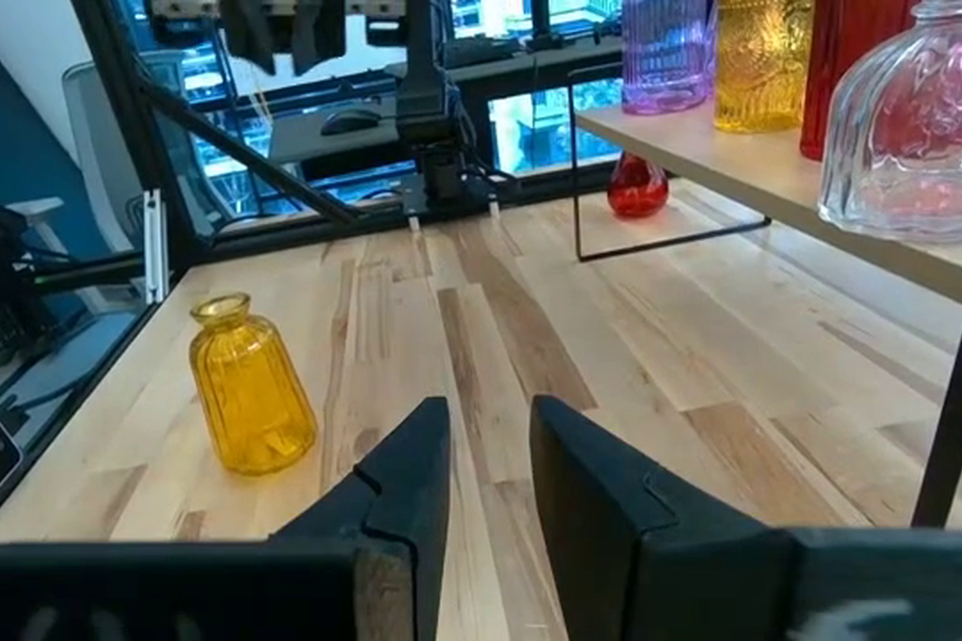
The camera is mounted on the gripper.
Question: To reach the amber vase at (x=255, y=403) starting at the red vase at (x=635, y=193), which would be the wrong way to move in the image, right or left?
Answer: Right

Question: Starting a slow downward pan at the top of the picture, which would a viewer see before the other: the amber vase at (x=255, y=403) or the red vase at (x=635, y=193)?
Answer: The red vase

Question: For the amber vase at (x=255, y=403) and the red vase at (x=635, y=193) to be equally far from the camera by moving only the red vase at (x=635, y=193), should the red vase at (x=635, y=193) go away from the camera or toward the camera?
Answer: Toward the camera

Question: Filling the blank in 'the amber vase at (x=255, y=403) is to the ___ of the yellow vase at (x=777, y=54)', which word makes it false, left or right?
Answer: Right

